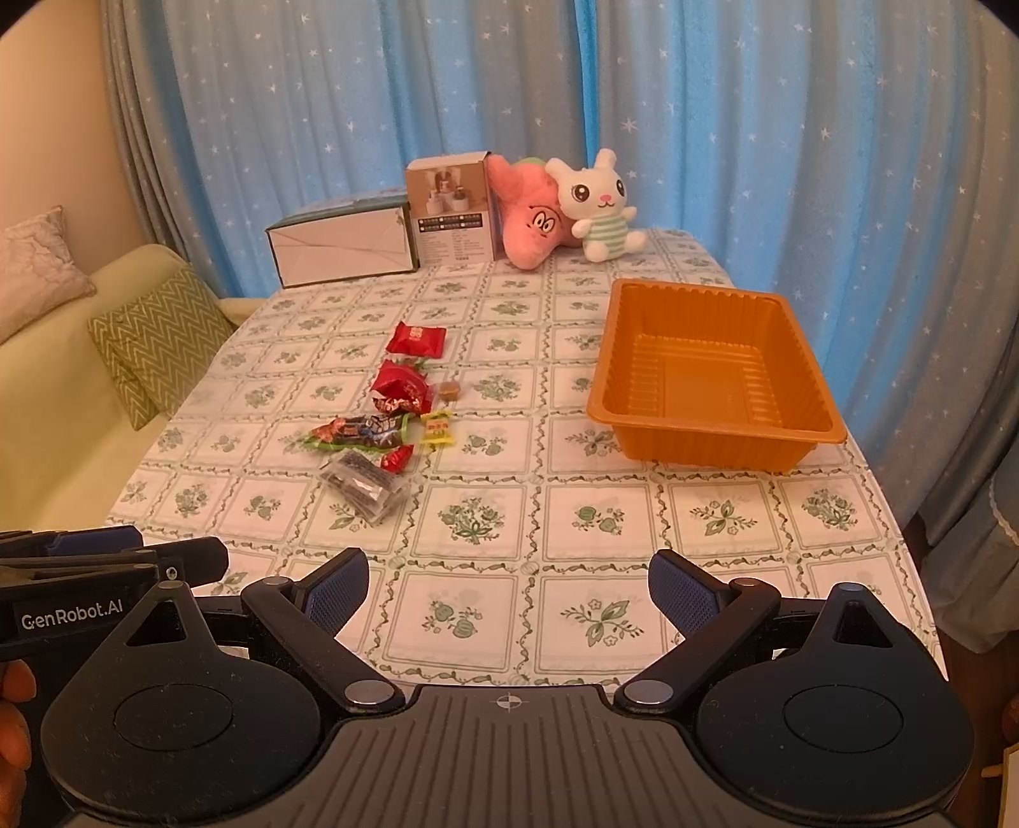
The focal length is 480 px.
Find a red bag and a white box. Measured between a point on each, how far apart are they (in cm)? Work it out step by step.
Red bag: pixel (415, 340), depth ≈ 55.6 cm
White box: pixel (334, 239), depth ≈ 74.3 cm
Offset in the image plane ≈ 29.8 cm
Depth offset = 74.3 - 55.6 = 18.7 cm
Straight-line distance = √(offset in the image plane² + depth offset²) = √(29.8² + 18.7²) = 35.2 cm
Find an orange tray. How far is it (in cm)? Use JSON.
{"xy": [705, 375], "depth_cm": 48.6}
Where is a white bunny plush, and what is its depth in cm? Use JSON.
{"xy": [592, 197], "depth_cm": 66.7}
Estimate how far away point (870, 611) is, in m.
0.064
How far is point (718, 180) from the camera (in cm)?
80.6
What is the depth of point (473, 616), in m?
0.311
